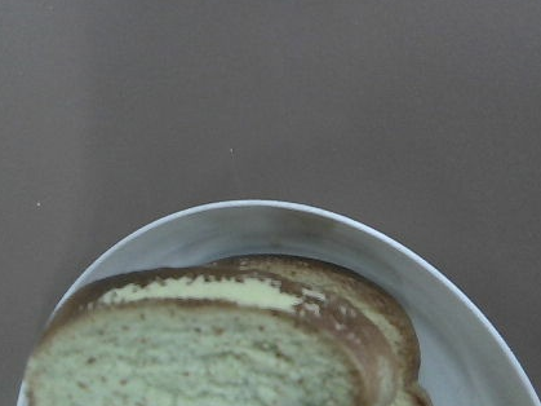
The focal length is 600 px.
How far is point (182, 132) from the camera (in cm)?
25.5
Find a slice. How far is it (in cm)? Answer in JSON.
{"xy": [168, 353], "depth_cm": 15.1}
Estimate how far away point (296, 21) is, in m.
0.243
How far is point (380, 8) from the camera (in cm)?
23.4
